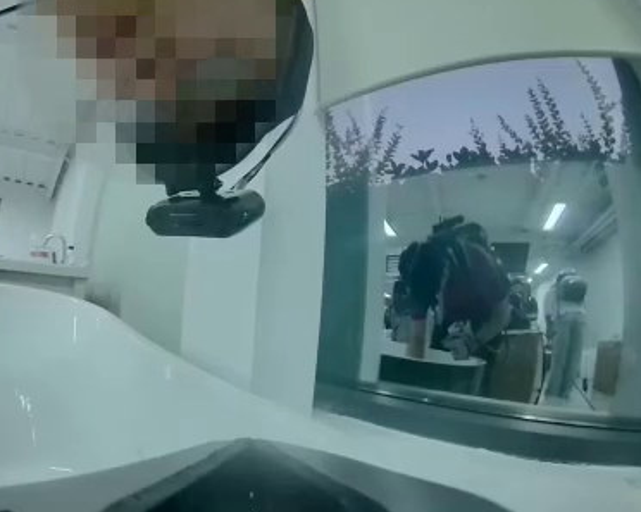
Query: Need depth of the spot at (323, 81) from the camera.
Result: About 0.591 m.
Query: Need depth of the spot at (424, 404) from the camera.
Result: About 0.494 m.
Query: Need depth of the spot at (133, 249) from the camera.
Result: About 0.959 m.
